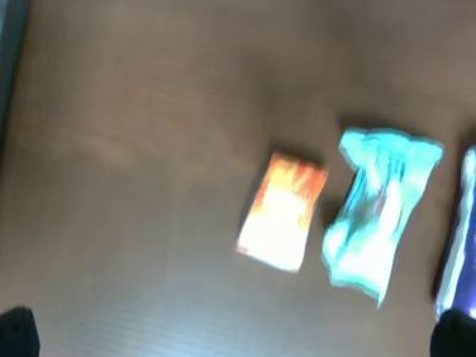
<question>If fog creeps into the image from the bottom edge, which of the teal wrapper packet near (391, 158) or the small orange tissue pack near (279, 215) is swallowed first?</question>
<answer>the small orange tissue pack</answer>
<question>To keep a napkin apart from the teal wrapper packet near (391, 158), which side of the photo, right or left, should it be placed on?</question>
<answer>left</answer>
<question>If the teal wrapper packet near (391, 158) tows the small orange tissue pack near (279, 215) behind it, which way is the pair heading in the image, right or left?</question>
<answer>right</answer>
